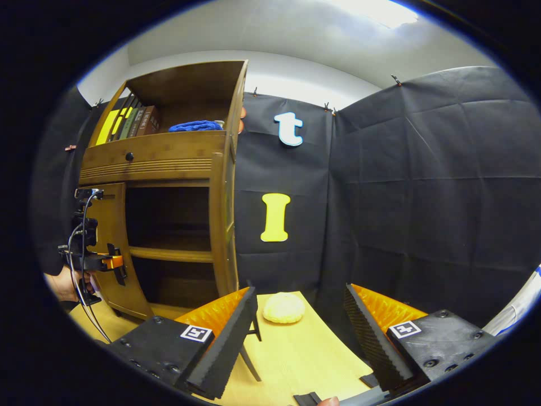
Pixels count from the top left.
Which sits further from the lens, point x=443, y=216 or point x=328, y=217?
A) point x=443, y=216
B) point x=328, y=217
B) point x=328, y=217
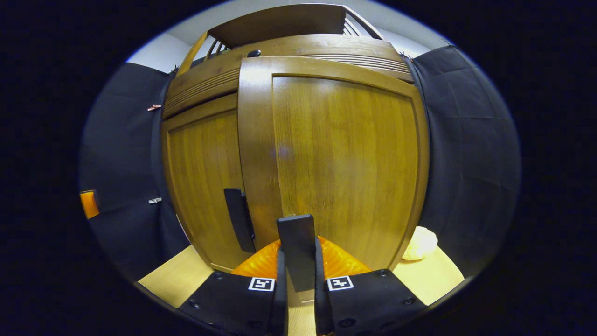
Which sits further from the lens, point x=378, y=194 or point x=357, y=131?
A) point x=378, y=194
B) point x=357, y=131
A) point x=378, y=194
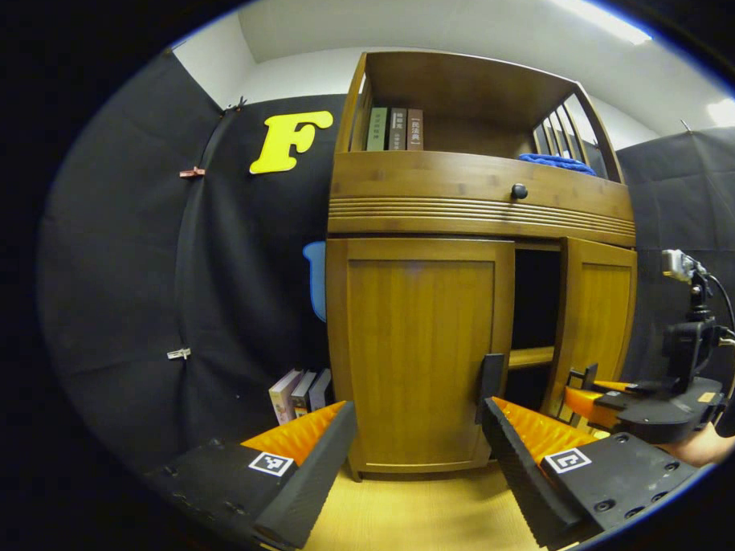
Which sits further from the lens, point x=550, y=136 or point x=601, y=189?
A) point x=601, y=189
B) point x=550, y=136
B) point x=550, y=136
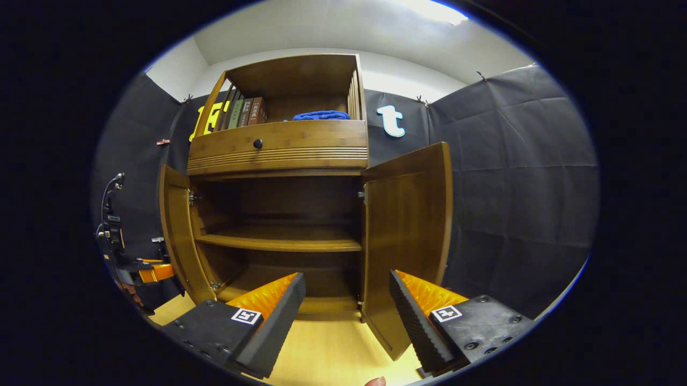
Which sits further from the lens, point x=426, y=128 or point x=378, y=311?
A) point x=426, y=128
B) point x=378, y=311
A) point x=426, y=128
